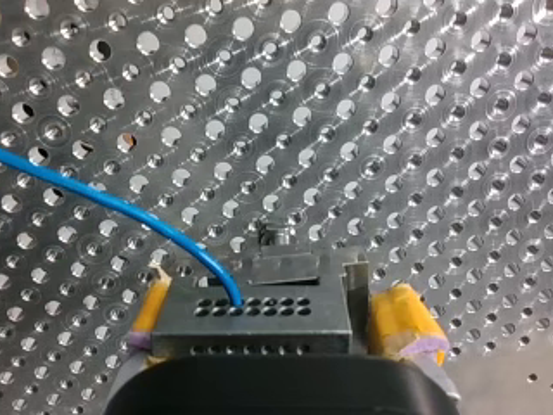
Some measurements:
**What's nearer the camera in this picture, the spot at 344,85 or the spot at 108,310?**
The spot at 344,85 is the nearer one.

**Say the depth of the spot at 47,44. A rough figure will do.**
Roughly 22 centimetres.

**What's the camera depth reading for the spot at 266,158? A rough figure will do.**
Roughly 24 centimetres.

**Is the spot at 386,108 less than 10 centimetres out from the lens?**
nope

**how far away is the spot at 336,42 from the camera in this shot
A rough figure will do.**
Depth: 22 centimetres.

